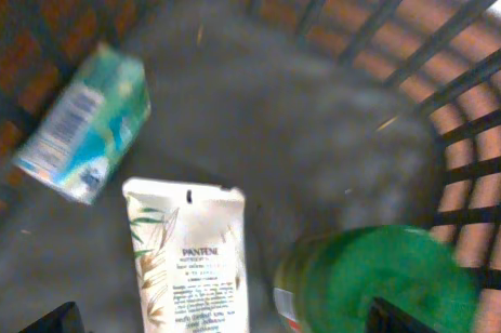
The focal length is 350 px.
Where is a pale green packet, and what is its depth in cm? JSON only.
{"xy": [70, 155], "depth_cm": 16.6}
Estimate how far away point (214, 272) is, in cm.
20.1
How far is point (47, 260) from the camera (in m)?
0.208
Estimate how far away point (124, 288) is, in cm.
21.0
